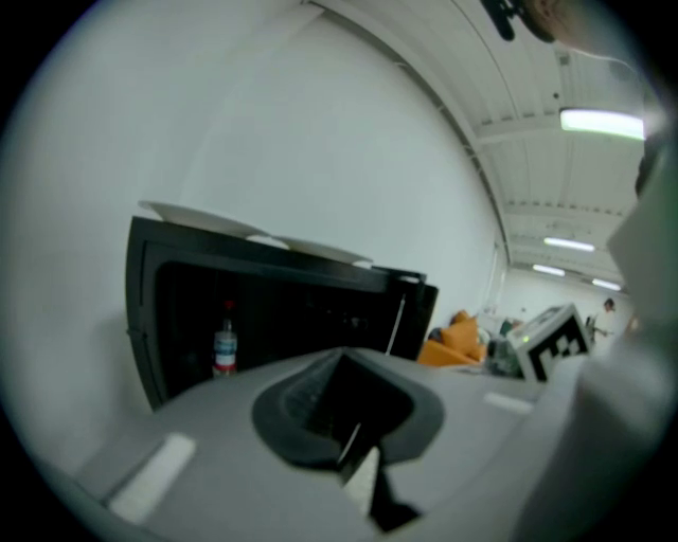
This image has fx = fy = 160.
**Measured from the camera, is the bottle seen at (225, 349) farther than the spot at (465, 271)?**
No.

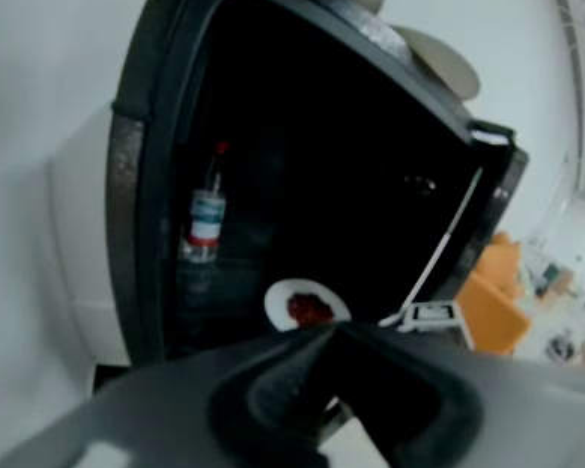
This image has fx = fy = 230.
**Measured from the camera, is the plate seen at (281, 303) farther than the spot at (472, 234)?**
Yes.

